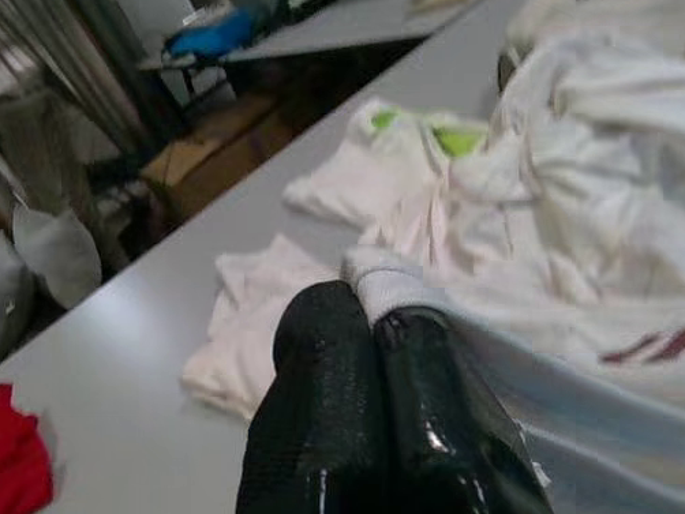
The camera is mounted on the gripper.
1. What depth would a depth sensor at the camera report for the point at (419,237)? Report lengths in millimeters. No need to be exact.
445 millimetres
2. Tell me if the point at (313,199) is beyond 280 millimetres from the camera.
yes
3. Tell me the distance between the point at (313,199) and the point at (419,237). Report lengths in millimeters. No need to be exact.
201 millimetres
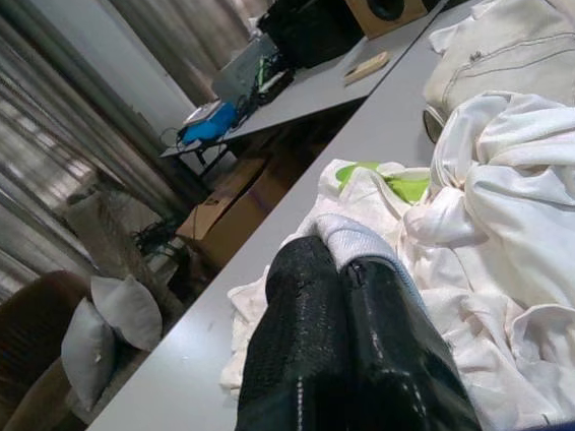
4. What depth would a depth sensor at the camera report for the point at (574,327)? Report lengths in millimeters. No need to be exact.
246 millimetres
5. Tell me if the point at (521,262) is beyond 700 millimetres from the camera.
no
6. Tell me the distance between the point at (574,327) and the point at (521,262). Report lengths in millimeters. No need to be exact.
51 millimetres
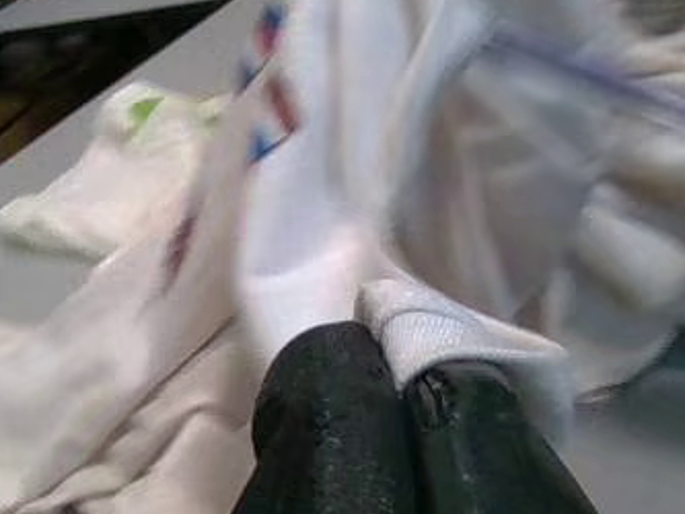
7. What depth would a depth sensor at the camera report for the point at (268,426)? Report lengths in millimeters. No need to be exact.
79 millimetres
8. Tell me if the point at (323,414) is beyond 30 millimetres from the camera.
yes
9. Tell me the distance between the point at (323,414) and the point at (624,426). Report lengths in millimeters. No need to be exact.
255 millimetres
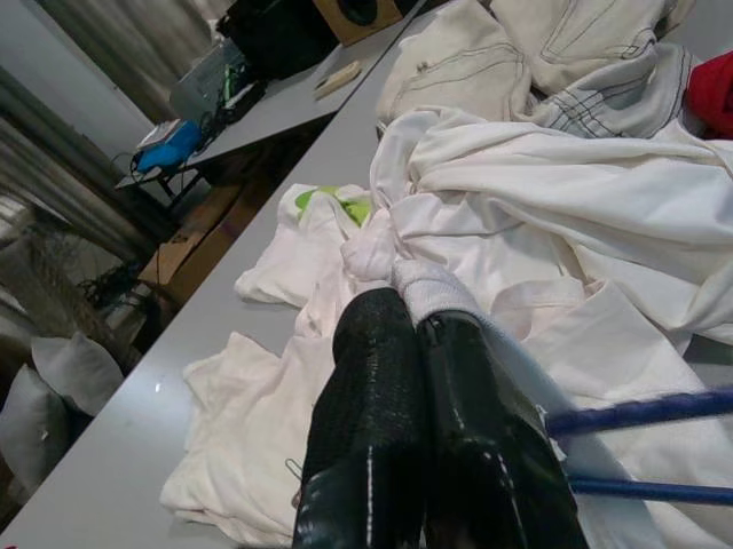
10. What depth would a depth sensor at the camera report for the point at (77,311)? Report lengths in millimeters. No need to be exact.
1253 millimetres
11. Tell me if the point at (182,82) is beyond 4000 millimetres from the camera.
no
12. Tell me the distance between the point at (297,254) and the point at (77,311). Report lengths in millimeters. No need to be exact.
970 millimetres
